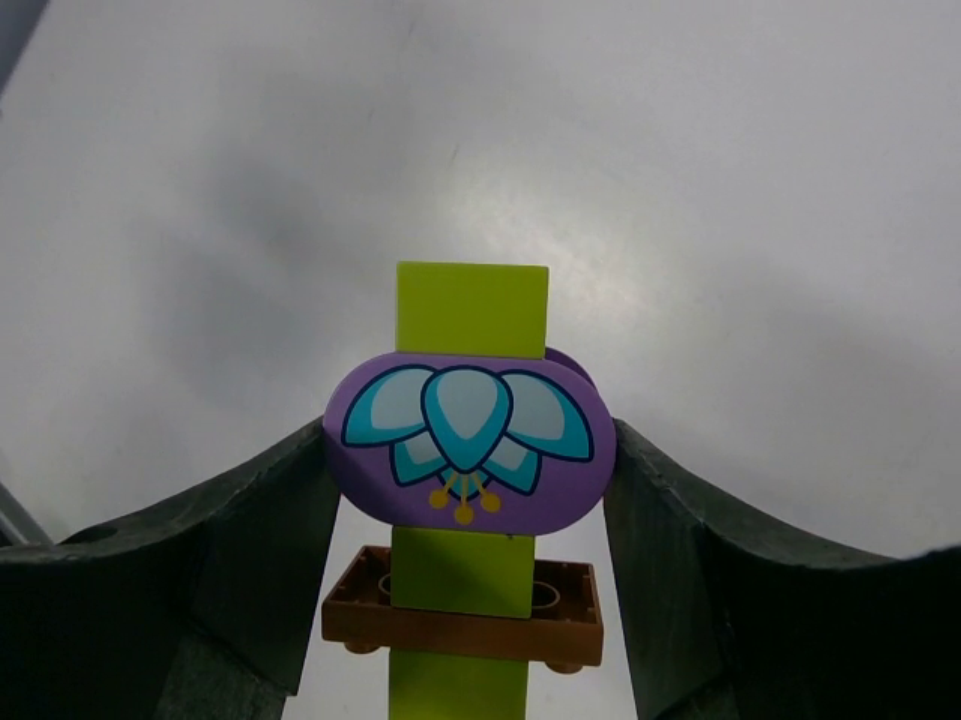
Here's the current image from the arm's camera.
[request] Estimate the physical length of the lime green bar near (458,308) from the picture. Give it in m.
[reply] 0.030
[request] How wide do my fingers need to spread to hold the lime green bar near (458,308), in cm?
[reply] 1.8
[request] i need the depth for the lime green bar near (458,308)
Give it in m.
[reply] 0.119
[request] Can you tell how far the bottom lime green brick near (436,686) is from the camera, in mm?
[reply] 126
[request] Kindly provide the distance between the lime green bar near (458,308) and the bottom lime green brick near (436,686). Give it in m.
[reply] 0.081
